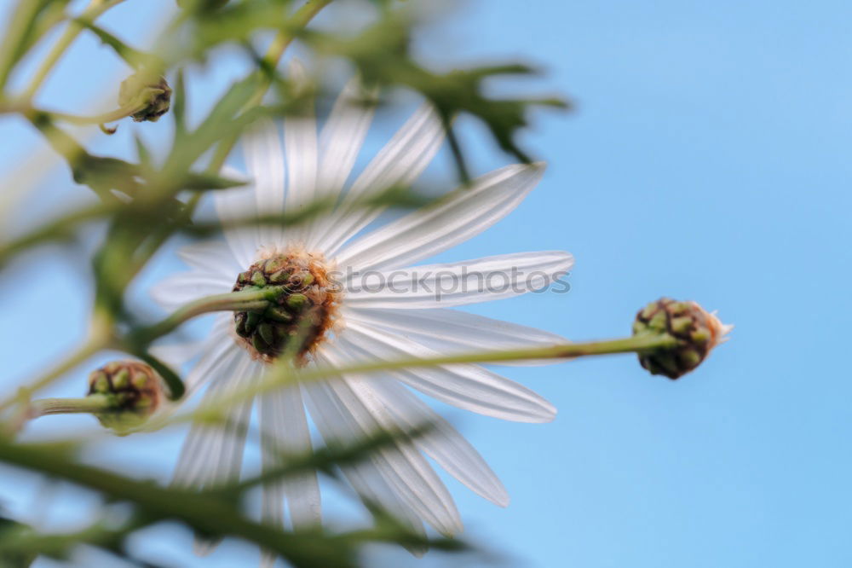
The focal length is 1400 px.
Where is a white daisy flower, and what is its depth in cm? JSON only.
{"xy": [360, 317], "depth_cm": 19.9}
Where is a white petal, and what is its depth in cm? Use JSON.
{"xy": [458, 281], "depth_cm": 18.8}
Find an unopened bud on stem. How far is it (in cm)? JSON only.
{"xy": [683, 331], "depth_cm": 14.5}
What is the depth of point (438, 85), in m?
0.111
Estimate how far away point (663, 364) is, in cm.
14.4
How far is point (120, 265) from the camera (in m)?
0.108
